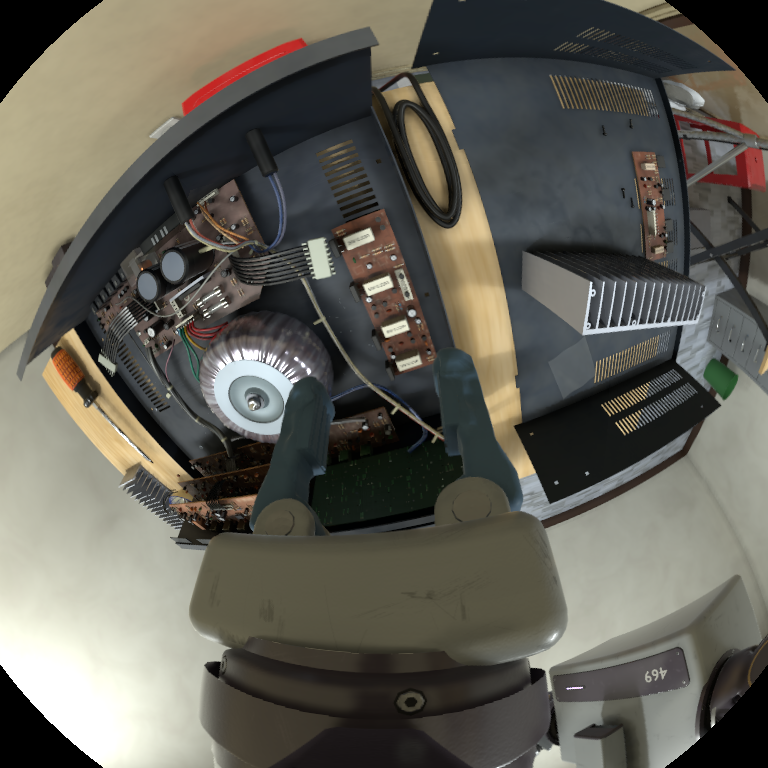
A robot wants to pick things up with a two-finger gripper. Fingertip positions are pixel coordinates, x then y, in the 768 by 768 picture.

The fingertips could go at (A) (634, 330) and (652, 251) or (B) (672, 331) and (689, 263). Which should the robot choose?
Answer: A

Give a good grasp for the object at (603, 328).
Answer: [[628, 332], [644, 248]]

